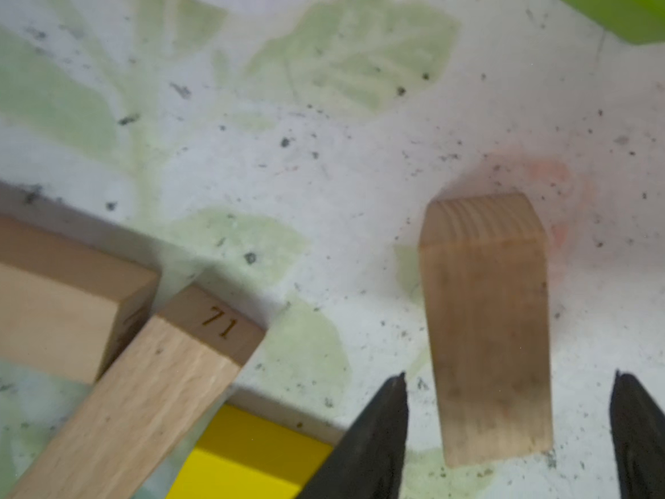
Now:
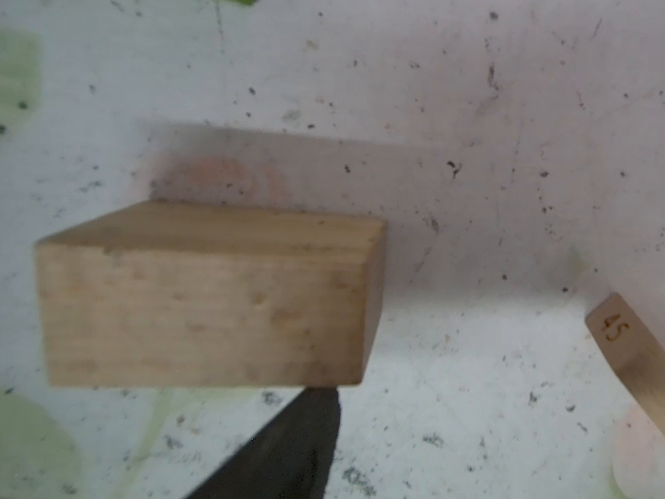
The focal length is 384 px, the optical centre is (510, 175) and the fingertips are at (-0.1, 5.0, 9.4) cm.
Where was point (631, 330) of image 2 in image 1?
out of view
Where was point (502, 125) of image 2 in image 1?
out of view
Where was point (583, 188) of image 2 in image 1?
out of view
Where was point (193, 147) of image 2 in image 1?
[539, 146]
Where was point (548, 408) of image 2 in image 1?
out of view
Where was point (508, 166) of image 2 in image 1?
out of view
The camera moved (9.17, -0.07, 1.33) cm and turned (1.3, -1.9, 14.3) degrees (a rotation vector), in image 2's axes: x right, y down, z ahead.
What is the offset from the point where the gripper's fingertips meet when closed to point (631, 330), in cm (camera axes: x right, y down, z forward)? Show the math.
In image 1: out of view, so can't triangulate
Depth by eye ≈ 11.1 cm
Right of the camera ≈ 3.5 cm
Down from the camera ≈ 4.2 cm
From the fingertips = (right, down, depth) - fingertips = (3.5, 4.2, 11.1) - (-0.1, 5.0, 9.4) = (3.6, -0.8, 1.7) cm
Would the fingertips close on that exact spot? no
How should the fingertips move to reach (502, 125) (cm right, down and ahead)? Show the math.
In image 1: out of view, so can't triangulate
Depth by eye ≈ 11.1 cm
Right of the camera = (x - centre x) * depth / focal length = (502 - 510) * 11.1 / 384 = -0.2 cm
Down from the camera = (y - centre y) * depth / focal length = (125 - 175) * 11.1 / 384 = -1.4 cm
From the fingertips = (right, down, depth) - fingertips = (-0.2, -1.4, 11.1) - (-0.1, 5.0, 9.4) = (-0.1, -6.4, 1.7) cm
Would the fingertips close on that exact spot? no
